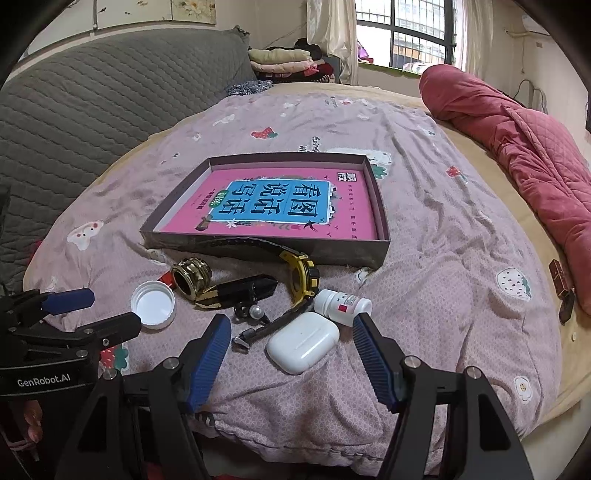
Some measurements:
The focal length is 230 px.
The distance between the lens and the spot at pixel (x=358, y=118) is 0.576 meters.
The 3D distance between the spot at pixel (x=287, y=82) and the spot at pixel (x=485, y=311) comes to 1.940 meters.
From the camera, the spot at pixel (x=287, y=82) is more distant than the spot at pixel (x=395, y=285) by 1.209 meters.
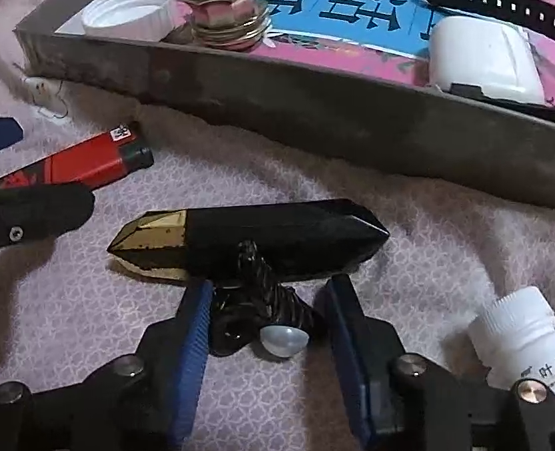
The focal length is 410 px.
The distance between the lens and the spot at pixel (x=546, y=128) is 0.092 meters.
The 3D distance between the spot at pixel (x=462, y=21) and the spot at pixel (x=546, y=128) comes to 0.071 meters.
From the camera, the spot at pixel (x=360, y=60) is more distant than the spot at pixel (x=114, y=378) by 0.084 meters.
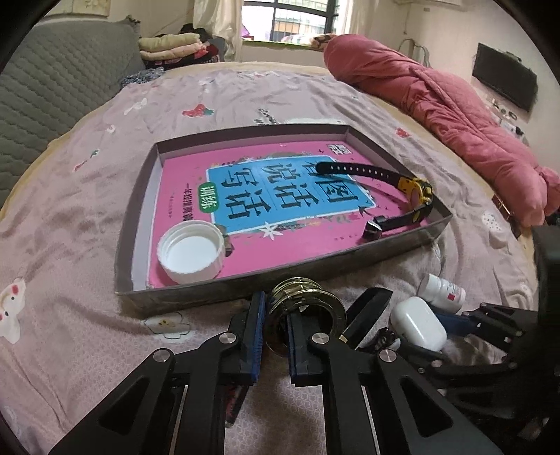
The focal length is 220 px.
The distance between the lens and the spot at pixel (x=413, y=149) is 0.367 meters.
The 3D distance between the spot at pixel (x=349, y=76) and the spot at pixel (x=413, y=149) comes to 0.700 meters.
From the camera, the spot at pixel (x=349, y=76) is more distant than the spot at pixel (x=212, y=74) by 0.110 meters.
